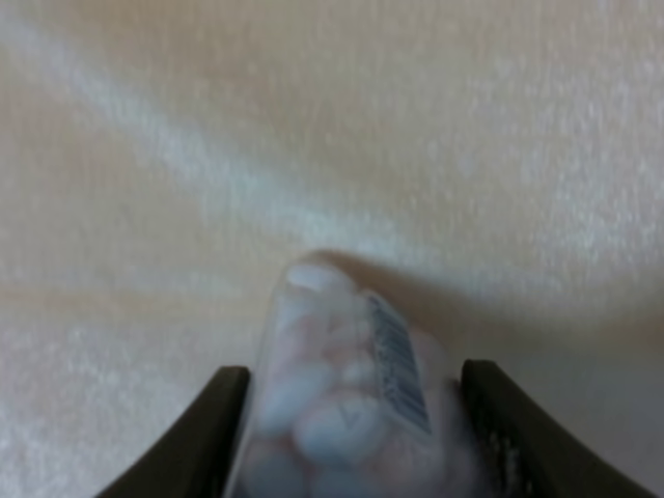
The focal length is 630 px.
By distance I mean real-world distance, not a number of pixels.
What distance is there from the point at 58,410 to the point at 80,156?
2.33 inches

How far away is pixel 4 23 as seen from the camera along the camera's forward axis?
111 millimetres

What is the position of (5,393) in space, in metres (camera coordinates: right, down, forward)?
(-0.072, 0.032, 0.141)

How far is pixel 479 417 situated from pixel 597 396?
0.152 ft

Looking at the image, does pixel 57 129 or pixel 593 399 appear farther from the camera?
pixel 593 399

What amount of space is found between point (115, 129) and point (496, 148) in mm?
71

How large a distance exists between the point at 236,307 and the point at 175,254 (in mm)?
16

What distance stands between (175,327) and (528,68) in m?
0.086

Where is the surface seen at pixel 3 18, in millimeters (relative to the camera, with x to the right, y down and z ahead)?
(-58, -40, 111)

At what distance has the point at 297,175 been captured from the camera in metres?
0.121

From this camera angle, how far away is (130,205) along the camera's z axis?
12.4cm

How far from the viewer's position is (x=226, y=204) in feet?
0.404

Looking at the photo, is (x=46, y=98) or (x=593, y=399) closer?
(x=46, y=98)

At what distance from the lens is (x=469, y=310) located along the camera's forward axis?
0.430 feet

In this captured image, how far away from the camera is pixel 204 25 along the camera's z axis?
0.364ft

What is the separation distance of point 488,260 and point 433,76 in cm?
3.8

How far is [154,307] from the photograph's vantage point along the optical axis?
0.132 m

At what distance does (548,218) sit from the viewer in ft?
0.405

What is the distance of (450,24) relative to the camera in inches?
4.35

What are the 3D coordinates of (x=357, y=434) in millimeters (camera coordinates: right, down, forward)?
(3, 25, 85)
